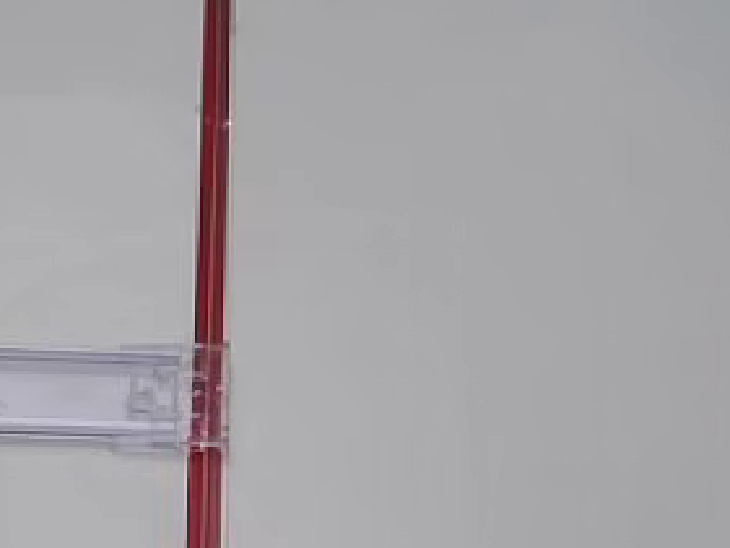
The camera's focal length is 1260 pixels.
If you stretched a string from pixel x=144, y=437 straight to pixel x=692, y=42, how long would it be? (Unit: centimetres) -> 29.1
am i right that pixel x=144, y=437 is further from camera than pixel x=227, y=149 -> Nope.
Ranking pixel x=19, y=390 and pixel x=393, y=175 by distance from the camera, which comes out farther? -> pixel x=393, y=175
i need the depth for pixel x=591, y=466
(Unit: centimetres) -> 40.7
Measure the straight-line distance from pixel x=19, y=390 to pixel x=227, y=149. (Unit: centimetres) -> 13.2
